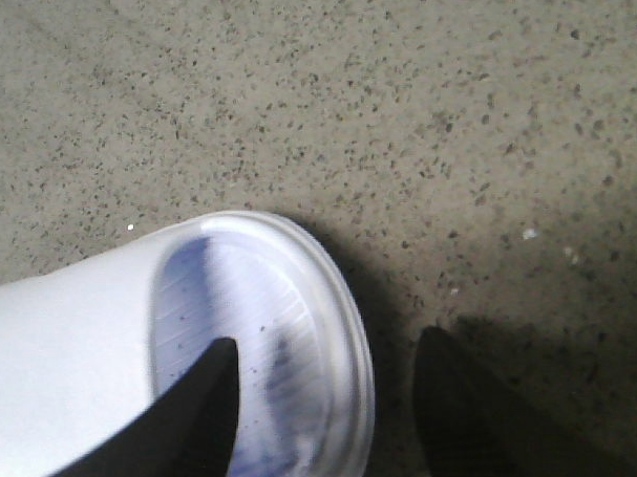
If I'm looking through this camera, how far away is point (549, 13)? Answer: 5.9 in
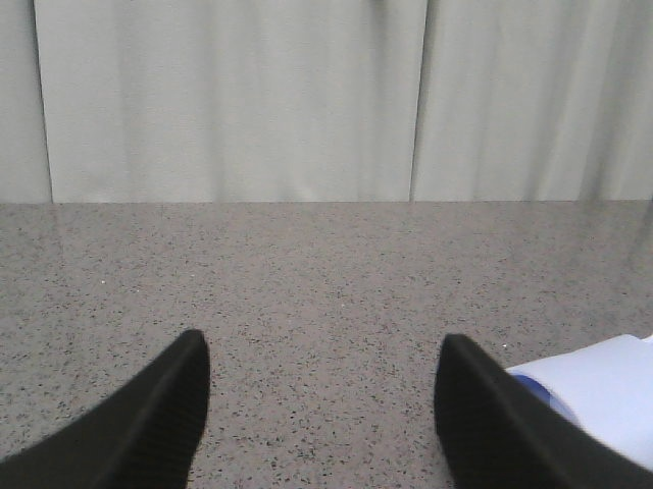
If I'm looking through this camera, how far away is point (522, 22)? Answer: 25.4 in
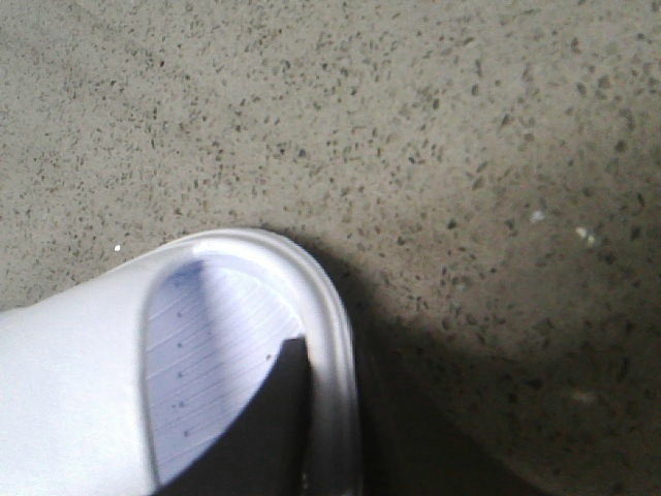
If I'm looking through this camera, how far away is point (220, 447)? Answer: 2.9 in
